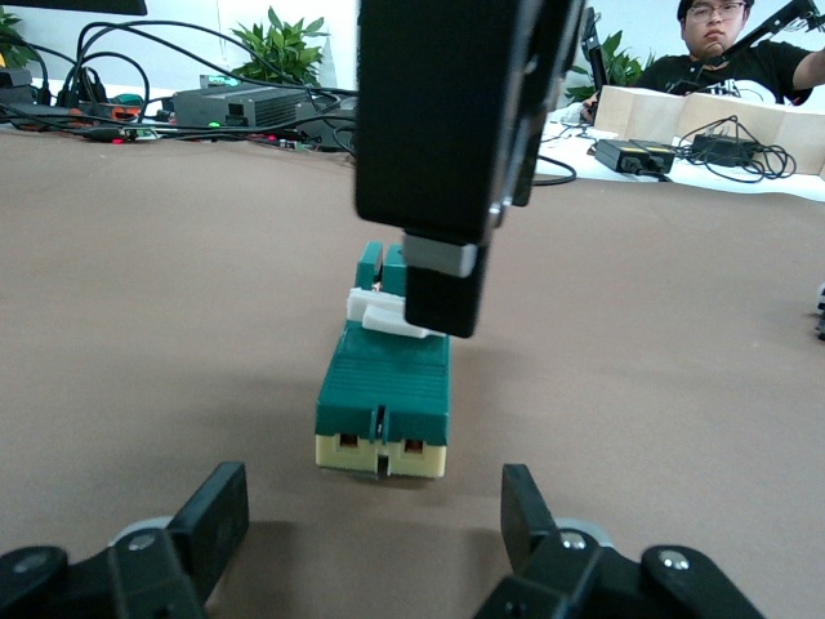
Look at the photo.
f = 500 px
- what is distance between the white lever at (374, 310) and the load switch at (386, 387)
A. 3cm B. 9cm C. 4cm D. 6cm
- A. 3cm
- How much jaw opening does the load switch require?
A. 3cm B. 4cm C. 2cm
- B. 4cm
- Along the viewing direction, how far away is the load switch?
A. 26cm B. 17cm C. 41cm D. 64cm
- B. 17cm
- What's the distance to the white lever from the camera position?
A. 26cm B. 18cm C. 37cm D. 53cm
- B. 18cm
